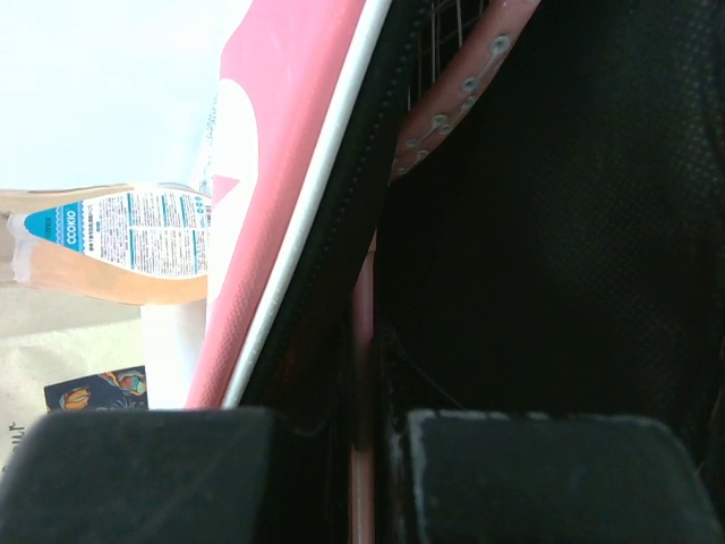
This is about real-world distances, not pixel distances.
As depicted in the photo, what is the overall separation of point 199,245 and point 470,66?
0.252 meters

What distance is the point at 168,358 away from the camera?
13.24 inches

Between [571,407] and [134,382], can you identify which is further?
[134,382]

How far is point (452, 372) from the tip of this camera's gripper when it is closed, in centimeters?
3.3

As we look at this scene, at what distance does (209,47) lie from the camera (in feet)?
1.249

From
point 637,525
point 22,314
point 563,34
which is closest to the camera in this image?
point 637,525

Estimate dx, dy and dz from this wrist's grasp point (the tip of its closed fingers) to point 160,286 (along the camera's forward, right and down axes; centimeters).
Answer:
(15.3, -14.0, -1.3)

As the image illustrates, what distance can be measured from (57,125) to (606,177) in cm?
48.6

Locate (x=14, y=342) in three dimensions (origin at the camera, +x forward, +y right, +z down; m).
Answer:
(0.434, -0.350, 0.065)

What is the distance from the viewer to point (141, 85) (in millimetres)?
400

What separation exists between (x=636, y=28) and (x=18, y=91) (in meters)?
0.465

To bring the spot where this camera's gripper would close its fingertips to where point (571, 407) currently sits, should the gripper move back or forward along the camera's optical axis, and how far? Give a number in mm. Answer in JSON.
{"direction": "back", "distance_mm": 35}

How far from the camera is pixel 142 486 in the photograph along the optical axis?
0.031 meters

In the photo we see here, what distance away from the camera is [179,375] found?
1.082 feet

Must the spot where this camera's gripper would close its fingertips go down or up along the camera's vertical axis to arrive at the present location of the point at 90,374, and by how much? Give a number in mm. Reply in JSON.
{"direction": "down", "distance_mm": 87}

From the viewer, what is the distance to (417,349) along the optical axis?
16.4 centimetres

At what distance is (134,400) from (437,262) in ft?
1.598

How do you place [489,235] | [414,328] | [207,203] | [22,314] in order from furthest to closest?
1. [22,314]
2. [207,203]
3. [414,328]
4. [489,235]

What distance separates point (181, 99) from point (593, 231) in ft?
1.395

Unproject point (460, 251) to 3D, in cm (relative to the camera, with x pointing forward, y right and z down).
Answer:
(14.4, 3.0, -0.8)

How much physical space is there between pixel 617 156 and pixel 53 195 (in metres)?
0.310

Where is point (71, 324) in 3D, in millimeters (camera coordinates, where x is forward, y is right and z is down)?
(464, -312, 50)

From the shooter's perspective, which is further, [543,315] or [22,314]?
[22,314]

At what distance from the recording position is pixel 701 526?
1.13 inches

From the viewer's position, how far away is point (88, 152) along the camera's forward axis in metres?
0.460

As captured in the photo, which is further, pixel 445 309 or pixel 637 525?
pixel 445 309

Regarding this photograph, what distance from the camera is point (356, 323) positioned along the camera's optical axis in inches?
4.80
